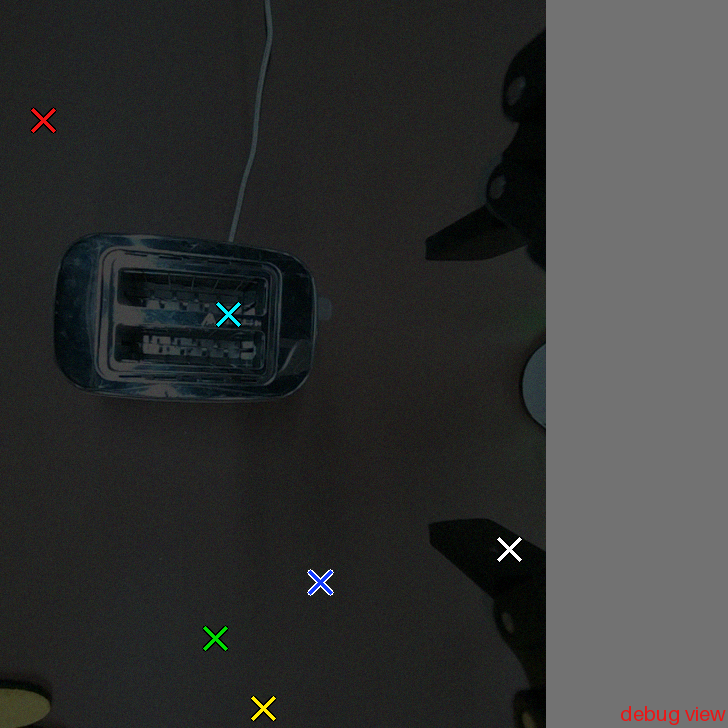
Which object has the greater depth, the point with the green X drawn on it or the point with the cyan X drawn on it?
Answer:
the point with the green X drawn on it
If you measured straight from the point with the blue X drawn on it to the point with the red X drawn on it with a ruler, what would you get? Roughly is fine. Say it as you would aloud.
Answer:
seventy-three centimetres
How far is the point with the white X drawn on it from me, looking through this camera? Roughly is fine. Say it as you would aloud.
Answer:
thirteen centimetres
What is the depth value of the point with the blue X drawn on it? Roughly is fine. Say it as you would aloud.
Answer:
sixty-four centimetres
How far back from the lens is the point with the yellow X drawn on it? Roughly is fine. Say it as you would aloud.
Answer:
sixty-three centimetres
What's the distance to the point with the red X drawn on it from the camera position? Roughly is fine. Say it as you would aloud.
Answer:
fifty-five centimetres
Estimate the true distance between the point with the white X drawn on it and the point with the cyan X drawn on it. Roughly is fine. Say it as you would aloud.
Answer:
thirty-three centimetres
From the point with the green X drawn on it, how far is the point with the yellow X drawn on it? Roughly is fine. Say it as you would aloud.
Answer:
thirteen centimetres
